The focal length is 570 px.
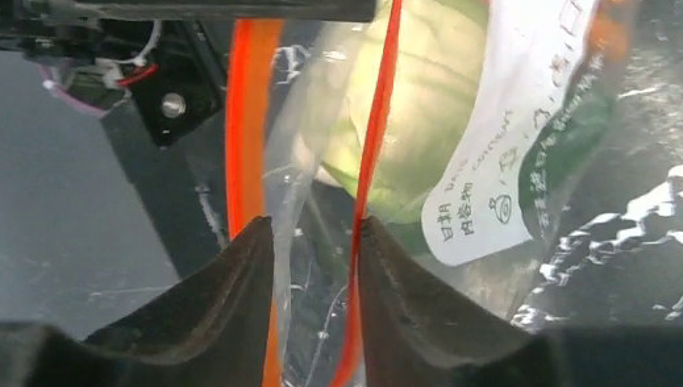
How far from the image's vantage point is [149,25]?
430 mm

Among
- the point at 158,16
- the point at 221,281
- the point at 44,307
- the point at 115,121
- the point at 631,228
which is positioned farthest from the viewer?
the point at 44,307

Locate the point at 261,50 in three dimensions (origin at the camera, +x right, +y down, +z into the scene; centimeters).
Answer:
(-2.4, -4.2, 16.3)

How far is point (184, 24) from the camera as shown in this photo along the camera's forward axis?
0.439 meters

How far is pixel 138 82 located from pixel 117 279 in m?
0.172

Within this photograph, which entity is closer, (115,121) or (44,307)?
(115,121)

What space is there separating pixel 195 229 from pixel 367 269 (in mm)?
366

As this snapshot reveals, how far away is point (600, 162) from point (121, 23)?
340 millimetres

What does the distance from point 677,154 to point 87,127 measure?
1.468 ft

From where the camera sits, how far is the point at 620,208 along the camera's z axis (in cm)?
34.7

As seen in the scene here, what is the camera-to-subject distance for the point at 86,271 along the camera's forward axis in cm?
50.6

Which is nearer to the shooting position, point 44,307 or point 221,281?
point 221,281

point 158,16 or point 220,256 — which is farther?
point 158,16

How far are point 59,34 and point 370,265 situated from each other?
0.312 m

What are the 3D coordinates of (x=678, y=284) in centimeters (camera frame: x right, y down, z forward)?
(19.5, 5.3, 34.1)

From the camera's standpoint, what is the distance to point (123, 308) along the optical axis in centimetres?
49.5

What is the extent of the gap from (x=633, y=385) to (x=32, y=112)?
1.882 feet

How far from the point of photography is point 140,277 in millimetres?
484

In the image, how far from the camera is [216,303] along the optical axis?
0.290ft

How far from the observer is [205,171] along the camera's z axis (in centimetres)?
45.0

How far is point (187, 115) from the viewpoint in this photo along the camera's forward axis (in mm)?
448

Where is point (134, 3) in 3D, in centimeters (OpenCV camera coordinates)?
(-4.9, -4.5, 13.1)

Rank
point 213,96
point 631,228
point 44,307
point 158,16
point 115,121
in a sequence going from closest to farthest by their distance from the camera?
1. point 158,16
2. point 631,228
3. point 213,96
4. point 115,121
5. point 44,307
